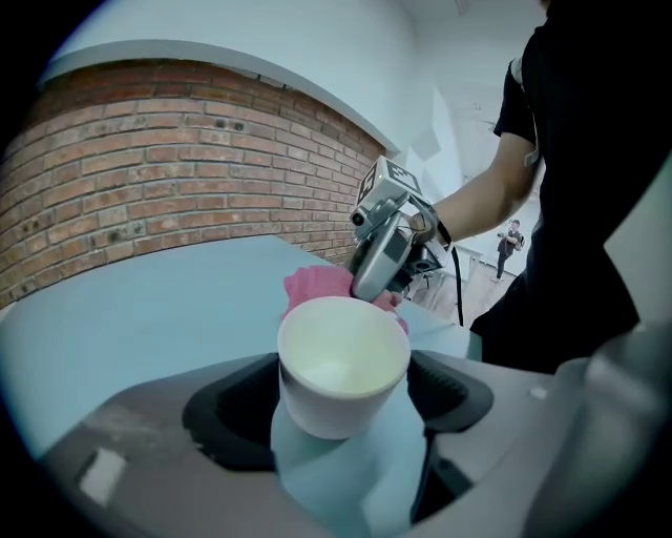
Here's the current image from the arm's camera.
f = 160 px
Where in the image can you see a white mug?

(342, 406)

How far do you reckon the spot at (335, 194) is from the spot at (345, 348)? No need to be exact. Don't use digits.

nine hundred twenty-three millimetres

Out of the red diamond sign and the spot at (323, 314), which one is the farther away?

no red diamond sign in this image

I'd like to know which is nearer the camera: the spot at (311, 311) or the spot at (214, 326).

the spot at (311, 311)

